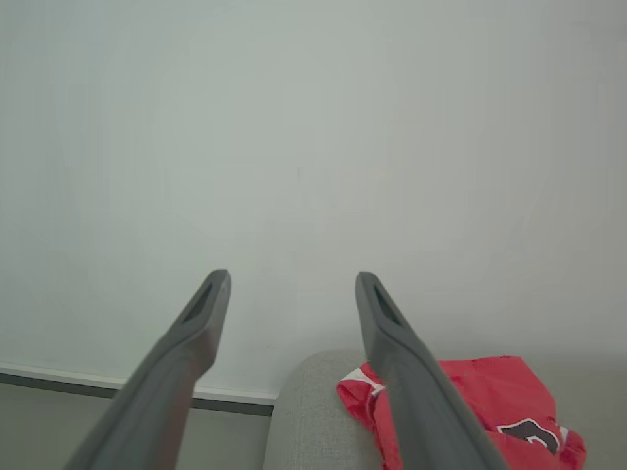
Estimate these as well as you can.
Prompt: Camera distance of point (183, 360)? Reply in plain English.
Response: About 7.1 cm from the camera.

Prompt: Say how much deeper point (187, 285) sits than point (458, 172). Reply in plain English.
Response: Something like 10.7 cm.

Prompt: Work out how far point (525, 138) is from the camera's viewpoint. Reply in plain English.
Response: Maybe 48.3 cm.

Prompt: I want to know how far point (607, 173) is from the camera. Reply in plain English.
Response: It's about 48.9 cm away.

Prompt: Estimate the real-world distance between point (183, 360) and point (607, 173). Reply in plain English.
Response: Close to 64.0 cm.

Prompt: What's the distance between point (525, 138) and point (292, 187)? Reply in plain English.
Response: My estimate is 35.3 cm.

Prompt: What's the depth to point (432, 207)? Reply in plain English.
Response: Looks like 53.4 cm.

